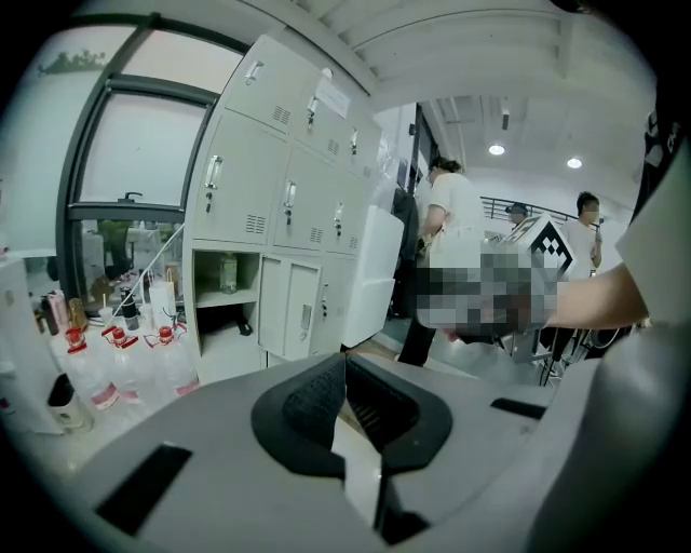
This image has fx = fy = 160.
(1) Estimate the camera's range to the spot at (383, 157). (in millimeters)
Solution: about 1117mm
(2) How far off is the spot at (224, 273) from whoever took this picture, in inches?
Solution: about 25in
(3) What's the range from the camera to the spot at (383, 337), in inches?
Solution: about 59in
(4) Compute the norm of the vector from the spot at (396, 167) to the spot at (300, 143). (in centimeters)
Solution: about 111cm
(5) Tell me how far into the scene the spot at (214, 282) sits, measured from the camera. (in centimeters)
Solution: about 74cm
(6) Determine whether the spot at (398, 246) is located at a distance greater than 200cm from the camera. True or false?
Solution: false
